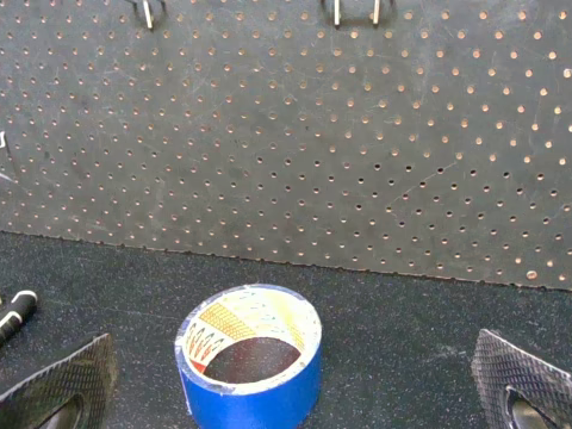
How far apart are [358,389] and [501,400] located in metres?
0.192

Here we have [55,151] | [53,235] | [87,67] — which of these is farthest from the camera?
[53,235]

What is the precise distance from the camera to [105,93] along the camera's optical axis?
1.197 feet

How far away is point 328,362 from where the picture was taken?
0.917 feet

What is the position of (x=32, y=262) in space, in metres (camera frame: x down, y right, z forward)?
(0.049, -0.259, 0.402)

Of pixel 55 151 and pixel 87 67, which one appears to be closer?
pixel 87 67

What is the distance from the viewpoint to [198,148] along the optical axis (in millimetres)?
368

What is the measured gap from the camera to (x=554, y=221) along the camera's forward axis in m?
0.321

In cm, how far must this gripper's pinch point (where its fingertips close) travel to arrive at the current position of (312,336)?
14.5

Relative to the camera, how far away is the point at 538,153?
302mm

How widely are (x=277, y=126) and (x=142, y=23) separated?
140 mm

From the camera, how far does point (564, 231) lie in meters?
0.323

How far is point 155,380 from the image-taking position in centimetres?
26.8

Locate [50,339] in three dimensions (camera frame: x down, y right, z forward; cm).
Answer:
(9.8, -18.6, 30.9)

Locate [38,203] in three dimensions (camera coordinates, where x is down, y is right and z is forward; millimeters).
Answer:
(-13, -279, 444)

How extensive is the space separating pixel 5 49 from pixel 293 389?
396 millimetres

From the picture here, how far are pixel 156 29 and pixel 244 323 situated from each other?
0.251 m

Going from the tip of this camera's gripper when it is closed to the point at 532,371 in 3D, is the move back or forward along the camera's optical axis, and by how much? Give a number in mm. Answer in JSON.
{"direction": "back", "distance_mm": 25}

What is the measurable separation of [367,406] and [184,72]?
0.979ft

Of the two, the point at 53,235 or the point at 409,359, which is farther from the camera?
the point at 53,235

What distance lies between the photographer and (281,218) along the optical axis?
38.1cm

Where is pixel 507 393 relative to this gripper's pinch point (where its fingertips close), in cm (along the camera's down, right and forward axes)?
(0.8, 4.4, -1.7)

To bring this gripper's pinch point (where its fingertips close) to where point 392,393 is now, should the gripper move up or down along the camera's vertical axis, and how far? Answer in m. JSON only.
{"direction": "down", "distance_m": 0.089}

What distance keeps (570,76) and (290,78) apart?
0.683 feet

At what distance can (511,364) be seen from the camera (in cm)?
7.9

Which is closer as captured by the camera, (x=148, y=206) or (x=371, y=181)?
(x=371, y=181)

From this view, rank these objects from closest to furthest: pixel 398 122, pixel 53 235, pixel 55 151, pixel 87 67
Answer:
pixel 398 122
pixel 87 67
pixel 55 151
pixel 53 235
